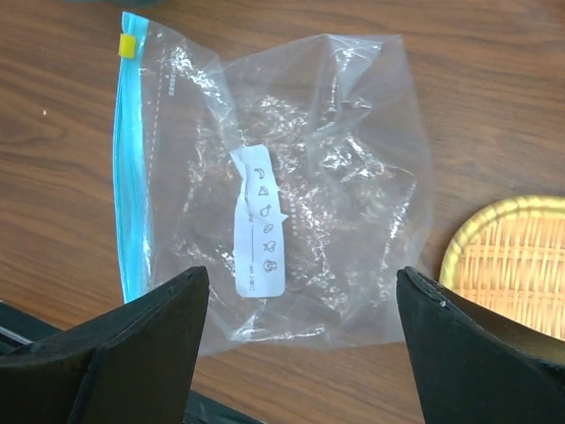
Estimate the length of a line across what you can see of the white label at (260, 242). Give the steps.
Real span ≈ 12.3 cm
Opposite edges: (257, 145), (262, 297)
Apparent span = √((262 − 257)² + (297 − 145)²) = 152 px
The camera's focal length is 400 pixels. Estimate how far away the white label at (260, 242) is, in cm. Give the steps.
Distance from the camera = focal length × real span ÷ apparent span = 400 × 12.3 ÷ 152 = 32.4 cm
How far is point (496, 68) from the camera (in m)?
0.293
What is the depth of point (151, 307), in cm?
10.1
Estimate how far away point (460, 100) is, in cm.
29.9
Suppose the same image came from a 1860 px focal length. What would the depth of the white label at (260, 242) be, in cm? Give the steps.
Distance from the camera = focal length × real span ÷ apparent span = 1860 × 12.3 ÷ 152 = 150.5 cm
